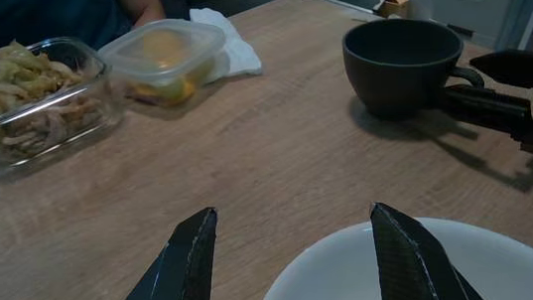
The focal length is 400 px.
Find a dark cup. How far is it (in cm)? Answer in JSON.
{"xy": [408, 67], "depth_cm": 30.8}
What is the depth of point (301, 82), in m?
0.441
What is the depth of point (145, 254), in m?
0.281
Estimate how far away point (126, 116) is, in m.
0.422
